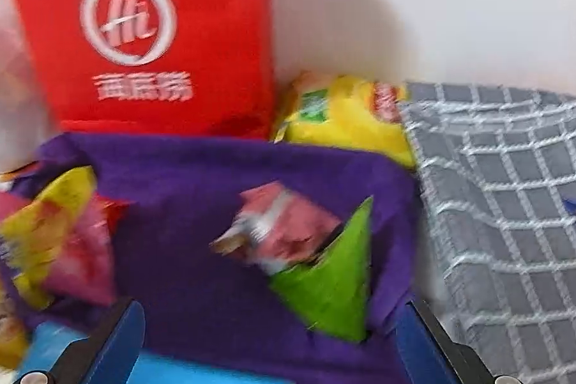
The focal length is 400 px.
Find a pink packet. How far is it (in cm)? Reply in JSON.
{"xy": [281, 225], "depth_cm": 26.3}
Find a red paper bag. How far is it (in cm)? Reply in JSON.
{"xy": [147, 8], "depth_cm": 27.6}
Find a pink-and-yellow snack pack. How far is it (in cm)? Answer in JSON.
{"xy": [58, 238], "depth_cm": 25.0}
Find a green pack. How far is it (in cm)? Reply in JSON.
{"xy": [329, 283], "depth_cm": 23.6}
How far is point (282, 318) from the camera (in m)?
0.258
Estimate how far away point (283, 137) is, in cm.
36.2
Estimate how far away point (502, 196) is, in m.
0.302
